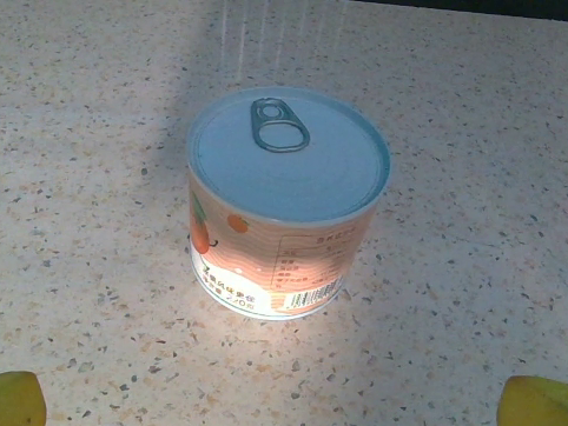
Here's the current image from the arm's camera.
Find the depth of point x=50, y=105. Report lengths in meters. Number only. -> 0.266
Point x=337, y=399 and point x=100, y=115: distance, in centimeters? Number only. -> 20.4
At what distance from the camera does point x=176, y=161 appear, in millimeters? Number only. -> 247
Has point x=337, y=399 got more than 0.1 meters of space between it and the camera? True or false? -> True.
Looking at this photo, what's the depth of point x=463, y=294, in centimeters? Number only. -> 21.1
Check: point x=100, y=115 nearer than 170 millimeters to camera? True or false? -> False.
